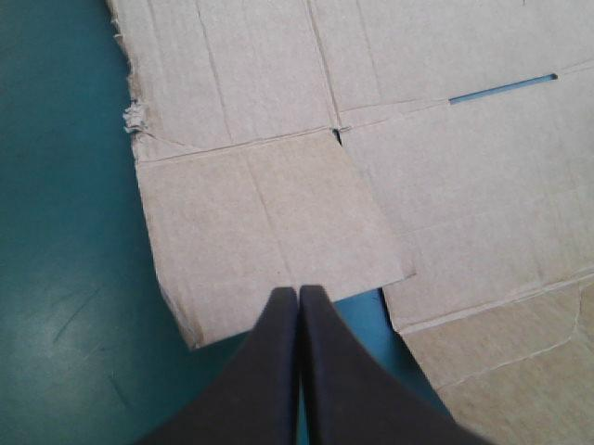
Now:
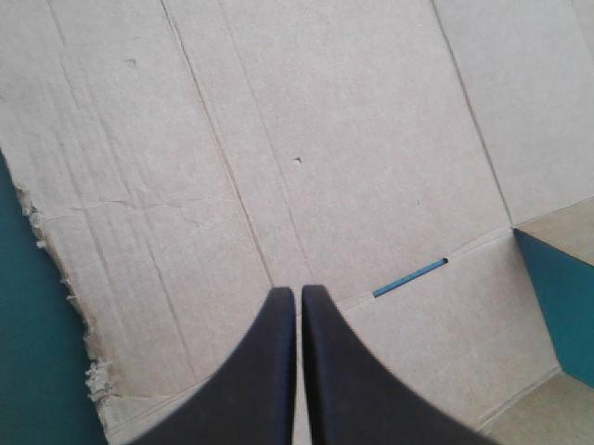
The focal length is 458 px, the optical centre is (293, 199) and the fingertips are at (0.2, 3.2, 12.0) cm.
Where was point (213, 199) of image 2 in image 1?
out of view
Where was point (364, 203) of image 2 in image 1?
out of view
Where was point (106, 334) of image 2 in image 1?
[146, 76]
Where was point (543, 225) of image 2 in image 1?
out of view
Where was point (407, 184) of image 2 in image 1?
out of view
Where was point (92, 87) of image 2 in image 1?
out of view
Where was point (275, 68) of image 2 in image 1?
out of view
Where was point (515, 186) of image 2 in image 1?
out of view
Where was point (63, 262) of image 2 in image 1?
[113, 3]
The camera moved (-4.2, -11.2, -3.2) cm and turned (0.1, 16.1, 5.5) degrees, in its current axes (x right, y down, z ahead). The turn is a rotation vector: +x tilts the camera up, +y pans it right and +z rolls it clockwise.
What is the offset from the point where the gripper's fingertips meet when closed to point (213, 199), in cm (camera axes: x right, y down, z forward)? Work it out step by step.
Same point in image 1: out of view, so can't triangulate
Depth ≈ 24.8 cm
Right of the camera = (x − centre x) × depth ÷ focal length = (213 − 293) × 24.8 ÷ 458 = -4.3 cm
Down from the camera = (y − centre y) × depth ÷ focal length = (199 − 199) × 24.8 ÷ 458 = 0.0 cm
Offset = (right, down, depth) − fingertips = (-4.3, 0.0, 24.8) − (0.2, 3.2, 12.0) = (-4.5, -3.2, 12.8) cm
Is that point where the fingertips would close? no
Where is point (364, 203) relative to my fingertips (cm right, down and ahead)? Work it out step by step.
Same point in image 1: out of view, so can't triangulate
Depth ≈ 28.1 cm
Right of the camera = (x − centre x) × depth ÷ focal length = (364 − 293) × 28.1 ÷ 458 = 4.4 cm
Down from the camera = (y − centre y) × depth ÷ focal length = (203 − 199) × 28.1 ÷ 458 = 0.2 cm
Offset = (right, down, depth) − fingertips = (4.4, 0.2, 28.1) − (0.2, 3.2, 12.0) = (4.2, -3.0, 16.1) cm
Is that point where the fingertips would close? no
